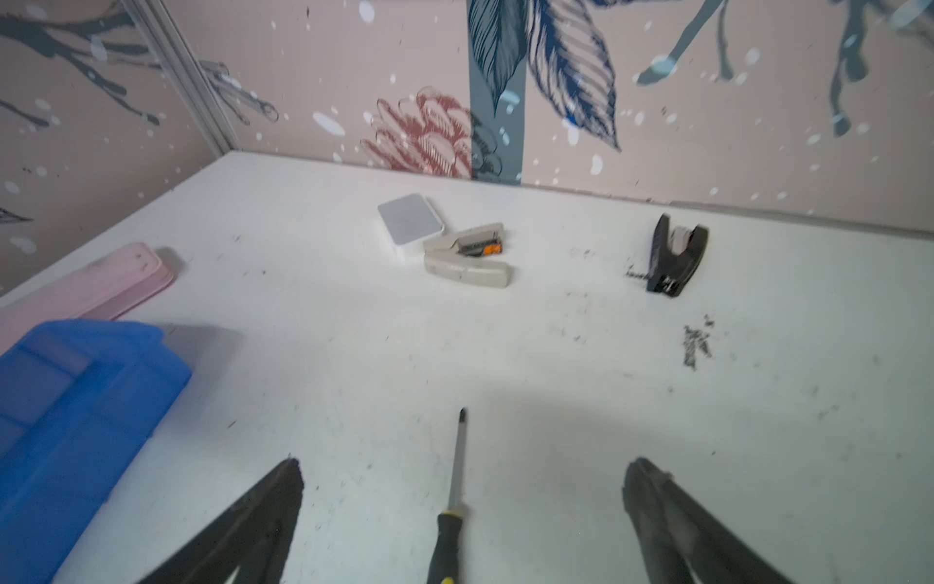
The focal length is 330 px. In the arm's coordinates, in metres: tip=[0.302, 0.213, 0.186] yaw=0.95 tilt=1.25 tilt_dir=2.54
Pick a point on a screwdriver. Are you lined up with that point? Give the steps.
Screwdriver: pixel (445, 566)
Spot straight below the gripper: (476, 565)
Offset right in the image: about -0.019 m
Offset up in the image: about -0.003 m
Image right, in the arm's axes = (cos(yaw), sin(yaw)) = (cos(0.95), sin(0.95)) = (0.582, 0.813)
Image up, in the arm's axes = (-sin(yaw), cos(yaw)) = (-0.813, 0.582)
Move = offset right * image right + offset up * image up = -0.019 * (0.582, 0.813) + (-0.003) * (-0.813, 0.582) = (-0.009, -0.017) m
New position = tip + move = (0.302, 0.213) + (-0.009, -0.017) = (0.293, 0.196) m
Length of the move = sqrt((-0.009)^2 + (-0.017)^2) = 0.019 m
Lined up (within 0.02 m)? 0.019 < 0.02, so yes
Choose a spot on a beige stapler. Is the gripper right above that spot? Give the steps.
Beige stapler: pixel (455, 252)
Spot straight below the gripper: (476, 565)
Offset right in the image: about -0.017 m
Offset up in the image: about 0.267 m
Image right, in the arm's axes = (cos(yaw), sin(yaw)) = (cos(0.95), sin(0.95)) = (0.582, 0.813)
Image up, in the arm's axes = (-sin(yaw), cos(yaw)) = (-0.813, 0.582)
Move = offset right * image right + offset up * image up = -0.017 * (0.582, 0.813) + 0.267 * (-0.813, 0.582) = (-0.227, 0.142) m
New position = tip + move = (0.302, 0.213) + (-0.227, 0.142) = (0.075, 0.355) m
Length of the move = sqrt((-0.227)^2 + 0.142^2) = 0.268 m
Lined up (within 0.02 m)? 0.268 >= 0.02, so no
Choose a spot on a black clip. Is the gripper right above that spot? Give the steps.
Black clip: pixel (673, 266)
Spot straight below the gripper: (476, 565)
Offset right in the image: about 0.212 m
Offset up in the image: about 0.223 m
Image right, in the arm's axes = (cos(yaw), sin(yaw)) = (cos(0.95), sin(0.95)) = (0.582, 0.813)
Image up, in the arm's axes = (-sin(yaw), cos(yaw)) = (-0.813, 0.582)
Move = offset right * image right + offset up * image up = 0.212 * (0.582, 0.813) + 0.223 * (-0.813, 0.582) = (-0.058, 0.302) m
New position = tip + move = (0.302, 0.213) + (-0.058, 0.302) = (0.244, 0.515) m
Length of the move = sqrt((-0.058)^2 + 0.302^2) = 0.308 m
Lined up (within 0.02 m)? 0.308 >= 0.02, so no
